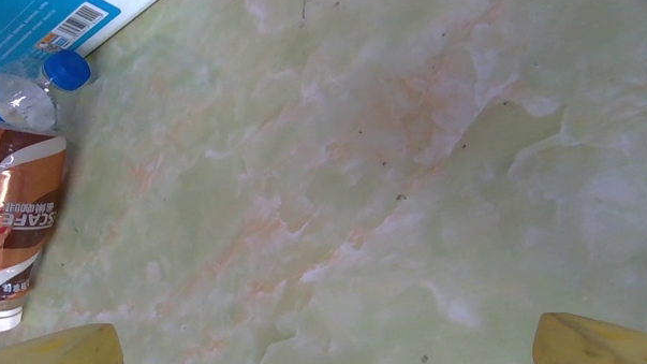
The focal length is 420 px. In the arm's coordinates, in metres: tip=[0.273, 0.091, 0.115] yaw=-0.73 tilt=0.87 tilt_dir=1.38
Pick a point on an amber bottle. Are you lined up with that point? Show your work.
Amber bottle: at (15, 229)
Spot straight below the gripper: (453, 316)
Error right in the image ≈ -0.308 m
Error up in the image ≈ 0.062 m
Image right, in the arm's axes = (cos(yaw), sin(yaw)) = (cos(-0.73), sin(-0.73)) = (0.745, -0.667)
Image up, in the arm's axes = (-sin(yaw), cos(yaw)) = (0.667, 0.745)
Move = error right * image right + error up * image up = -0.308 * (0.745, -0.667) + 0.062 * (0.667, 0.745) = (-0.188, 0.252) m
Target = tip + move = (0.273, 0.091) + (-0.188, 0.252) = (0.085, 0.343) m
Length of the move = sqrt((-0.188)^2 + 0.252^2) = 0.314 m
Lined up (within 0.02 m)? 0.314 >= 0.02, so no
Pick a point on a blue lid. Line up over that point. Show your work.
Blue lid: at (68, 70)
Spot straight below the gripper: (453, 316)
Error right in the image ≈ -0.276 m
Error up in the image ≈ 0.189 m
Image right, in the arm's axes = (cos(yaw), sin(yaw)) = (cos(-0.73), sin(-0.73)) = (0.745, -0.667)
Image up, in the arm's axes = (-sin(yaw), cos(yaw)) = (0.667, 0.745)
Move = error right * image right + error up * image up = -0.276 * (0.745, -0.667) + 0.189 * (0.667, 0.745) = (-0.080, 0.325) m
Target = tip + move = (0.273, 0.091) + (-0.080, 0.325) = (0.193, 0.416) m
Length of the move = sqrt((-0.080)^2 + 0.325^2) = 0.335 m
Lined up before moving (within 0.02 m)? 0.335 >= 0.02, so no
